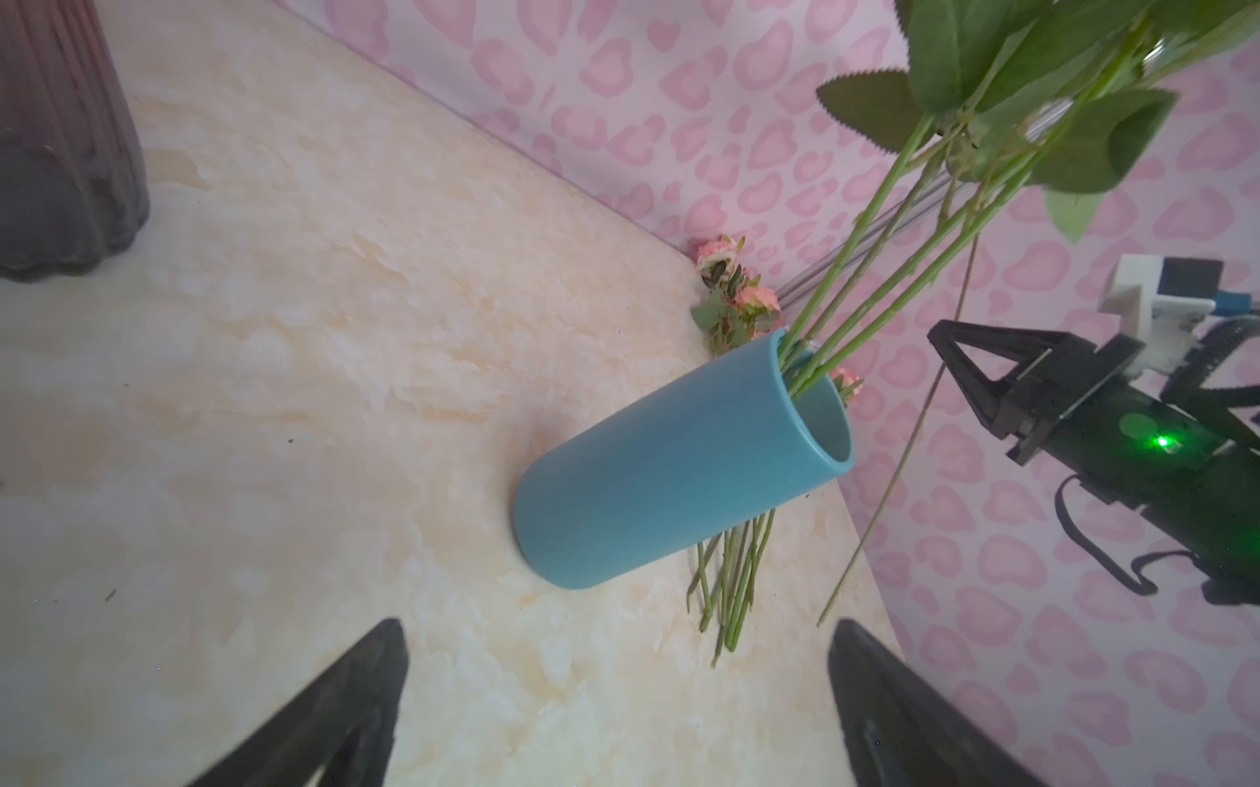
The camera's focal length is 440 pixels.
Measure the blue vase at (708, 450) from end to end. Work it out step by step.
Actual span ≈ 22.1 cm
Endpoints: (518, 541), (836, 389)
Apparent span = √((836 − 518)² + (541 − 389)²) = 352 px
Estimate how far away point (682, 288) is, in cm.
67.0
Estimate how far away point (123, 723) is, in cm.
17.4
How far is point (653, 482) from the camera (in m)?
0.236
